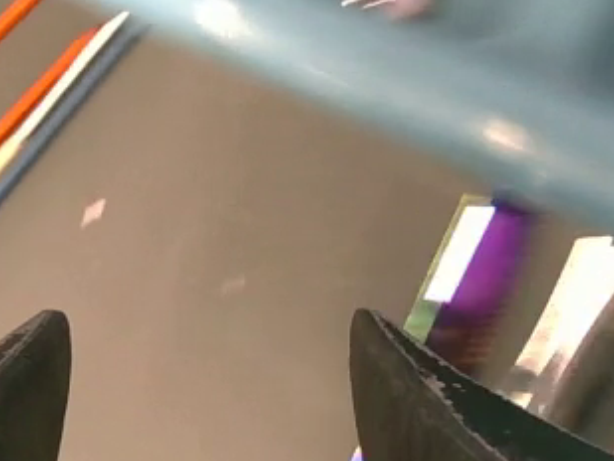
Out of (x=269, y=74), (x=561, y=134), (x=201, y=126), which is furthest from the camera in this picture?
(x=201, y=126)

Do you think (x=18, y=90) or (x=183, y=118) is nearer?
(x=183, y=118)

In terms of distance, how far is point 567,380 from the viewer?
22.1 cm

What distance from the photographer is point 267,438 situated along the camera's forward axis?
0.826ft

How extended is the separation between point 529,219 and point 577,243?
0.046ft

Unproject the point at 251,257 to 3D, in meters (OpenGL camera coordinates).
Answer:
(-0.019, -0.009, -0.256)

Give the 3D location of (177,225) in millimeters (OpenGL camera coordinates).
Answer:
(-45, 2, -265)

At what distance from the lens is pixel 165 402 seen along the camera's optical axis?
0.868 ft

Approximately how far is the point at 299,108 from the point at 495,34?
0.09 metres

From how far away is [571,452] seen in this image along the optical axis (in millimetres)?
86

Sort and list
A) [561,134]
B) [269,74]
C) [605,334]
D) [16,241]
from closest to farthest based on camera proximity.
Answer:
[561,134] < [269,74] < [605,334] < [16,241]

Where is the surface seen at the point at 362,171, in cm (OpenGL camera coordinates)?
(1.7, 1.8, -24.4)

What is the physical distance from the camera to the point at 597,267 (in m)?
0.22

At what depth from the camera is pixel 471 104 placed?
0.471 feet

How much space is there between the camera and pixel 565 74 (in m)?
0.17

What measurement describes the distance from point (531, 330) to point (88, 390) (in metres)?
0.15

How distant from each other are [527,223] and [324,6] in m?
0.10

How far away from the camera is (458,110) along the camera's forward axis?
14.4cm

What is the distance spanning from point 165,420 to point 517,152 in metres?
0.17

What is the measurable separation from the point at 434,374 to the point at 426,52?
0.07 meters

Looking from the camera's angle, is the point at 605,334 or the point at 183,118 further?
the point at 183,118

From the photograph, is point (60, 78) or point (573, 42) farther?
point (60, 78)

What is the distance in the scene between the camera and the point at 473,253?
231 mm
